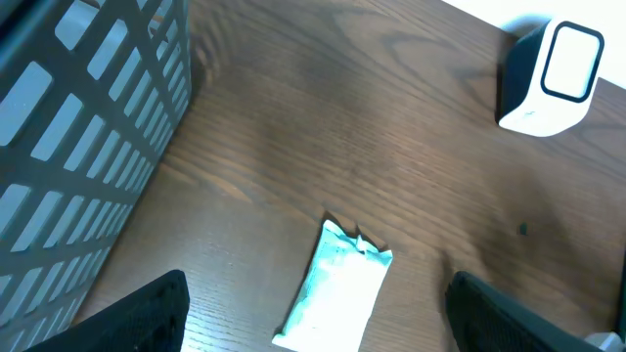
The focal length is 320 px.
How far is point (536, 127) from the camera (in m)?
0.415
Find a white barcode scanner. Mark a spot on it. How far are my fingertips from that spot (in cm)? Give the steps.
Where the fingertips would meet: at (312, 289), depth ≈ 9.5 cm
White barcode scanner: at (553, 59), depth ≈ 36.8 cm
Ahead = object depth − fingertip depth = 36.8 − 9.5 = 27.3 cm
Right of the fingertips ≈ 27.9 cm
Down from the fingertips ≈ -17.1 cm
Total distance = √(ahead² + right² + down²) = √(27.3² + 27.9² + (-17.1)²) = 42.6 cm
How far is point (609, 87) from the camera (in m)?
0.489
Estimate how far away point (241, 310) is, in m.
0.315
